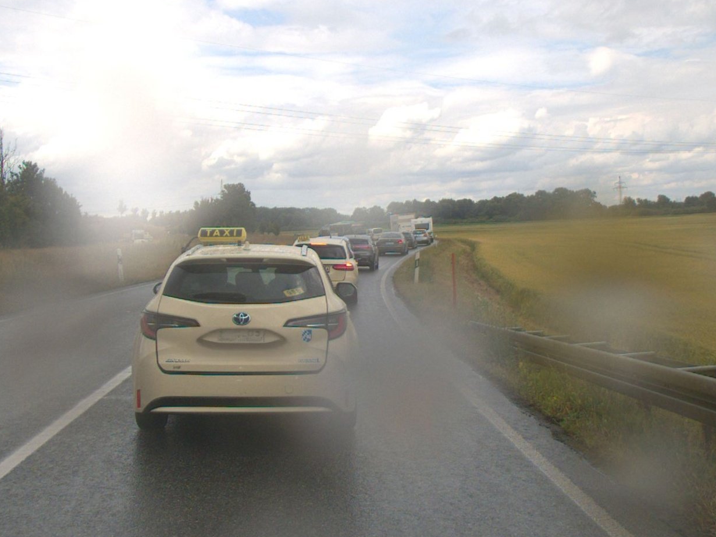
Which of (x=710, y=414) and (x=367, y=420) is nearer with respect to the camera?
(x=710, y=414)

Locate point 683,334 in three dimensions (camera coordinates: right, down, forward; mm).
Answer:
(5920, 1146, 17504)

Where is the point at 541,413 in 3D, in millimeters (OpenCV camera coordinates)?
(1597, 1202, 8319)

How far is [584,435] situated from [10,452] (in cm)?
422

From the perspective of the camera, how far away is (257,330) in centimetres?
648

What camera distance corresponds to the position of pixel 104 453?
6.58m

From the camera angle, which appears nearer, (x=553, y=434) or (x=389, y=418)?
(x=553, y=434)

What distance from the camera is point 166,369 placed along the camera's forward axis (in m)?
6.45

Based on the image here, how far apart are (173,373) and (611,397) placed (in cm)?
390

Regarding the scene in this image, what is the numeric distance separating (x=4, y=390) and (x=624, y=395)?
599cm

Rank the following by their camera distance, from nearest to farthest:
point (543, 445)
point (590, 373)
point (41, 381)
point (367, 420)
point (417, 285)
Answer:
point (543, 445) → point (367, 420) → point (590, 373) → point (41, 381) → point (417, 285)

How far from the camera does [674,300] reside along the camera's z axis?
27304 millimetres

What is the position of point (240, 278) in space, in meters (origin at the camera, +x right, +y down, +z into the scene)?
(-0.89, 0.07, 7.08)

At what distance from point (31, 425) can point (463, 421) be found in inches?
142

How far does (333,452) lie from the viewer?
6.71 metres

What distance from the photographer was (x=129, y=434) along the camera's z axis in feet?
23.3

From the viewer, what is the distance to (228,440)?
6.54 m

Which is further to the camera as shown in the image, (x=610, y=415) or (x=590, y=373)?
(x=590, y=373)

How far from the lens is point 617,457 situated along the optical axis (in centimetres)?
658

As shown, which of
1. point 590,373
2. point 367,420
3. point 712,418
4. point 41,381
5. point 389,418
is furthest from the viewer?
point 41,381

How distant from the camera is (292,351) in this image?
653 centimetres

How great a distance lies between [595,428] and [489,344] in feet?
16.0

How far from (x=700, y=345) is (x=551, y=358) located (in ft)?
24.7
